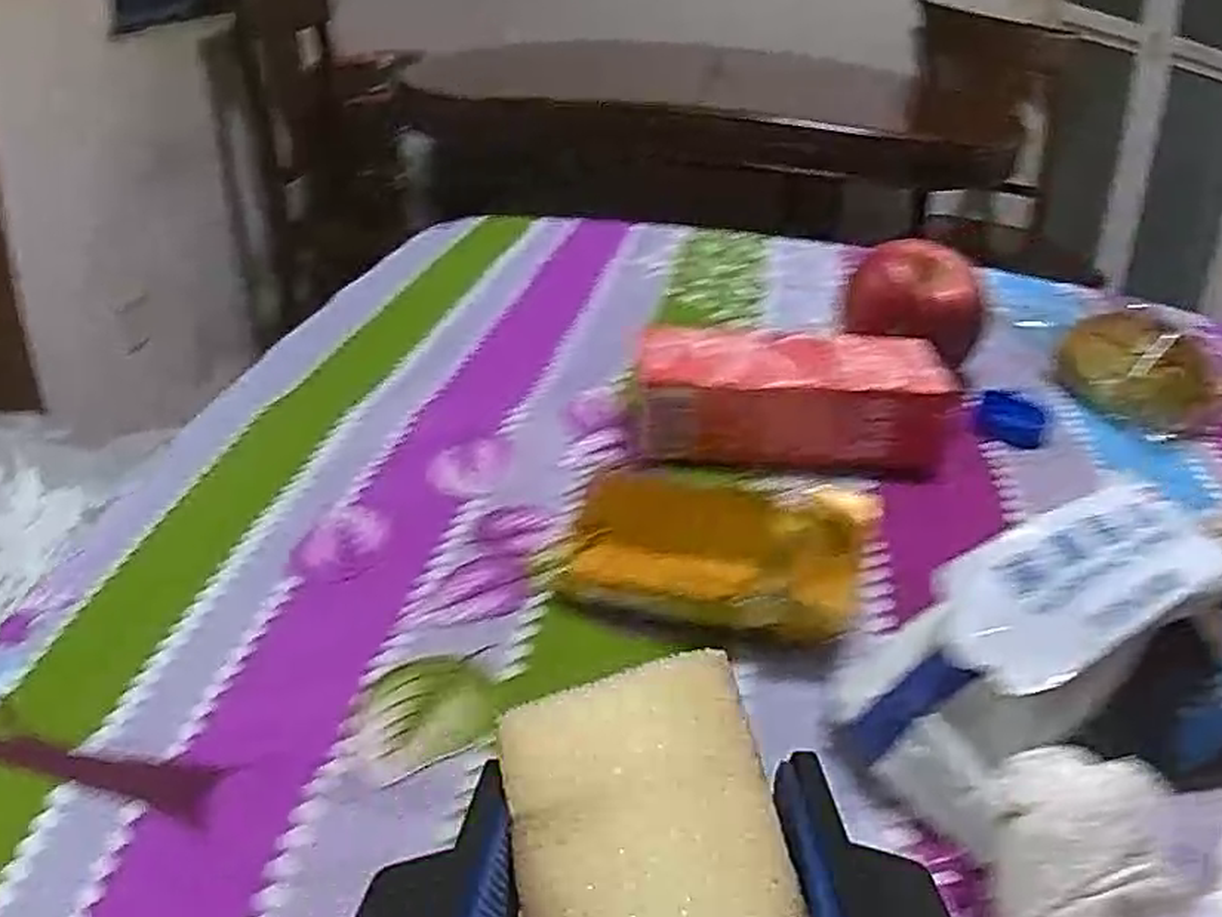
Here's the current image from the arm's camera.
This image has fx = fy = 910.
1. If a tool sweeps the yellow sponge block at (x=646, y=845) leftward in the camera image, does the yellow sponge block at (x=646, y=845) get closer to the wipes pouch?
no
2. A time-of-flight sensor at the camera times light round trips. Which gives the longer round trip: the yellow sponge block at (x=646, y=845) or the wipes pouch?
the wipes pouch
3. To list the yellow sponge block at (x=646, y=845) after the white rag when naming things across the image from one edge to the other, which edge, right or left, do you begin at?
right
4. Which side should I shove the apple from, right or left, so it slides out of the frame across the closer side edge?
left
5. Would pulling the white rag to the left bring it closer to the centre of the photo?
yes
